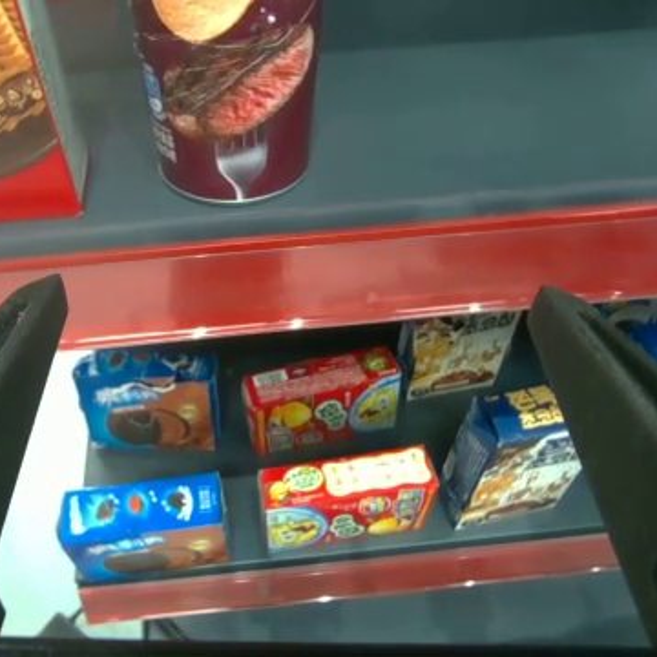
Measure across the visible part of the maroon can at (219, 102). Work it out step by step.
Real span ≈ 5.9 cm
Endpoints: (150, 102), (312, 102)
Span in pixels = 312 - 150 = 162 px
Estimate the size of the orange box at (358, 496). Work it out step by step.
Real span ≈ 13.8 cm
Endpoints: (265, 510), (436, 485)
Span in pixels = √((436 - 265)² + (510 - 485)²) = 173 px
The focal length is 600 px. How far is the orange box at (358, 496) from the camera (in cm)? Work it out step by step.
Distance from the camera = focal length × real span / span in pixels = 600 × 13.8 / 173 = 47.9 cm
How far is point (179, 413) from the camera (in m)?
0.55
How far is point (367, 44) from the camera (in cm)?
30.9
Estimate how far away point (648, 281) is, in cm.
24.6
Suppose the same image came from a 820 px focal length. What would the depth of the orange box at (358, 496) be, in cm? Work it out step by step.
Distance from the camera = focal length × real span / span in pixels = 820 × 13.8 / 173 = 65.4 cm
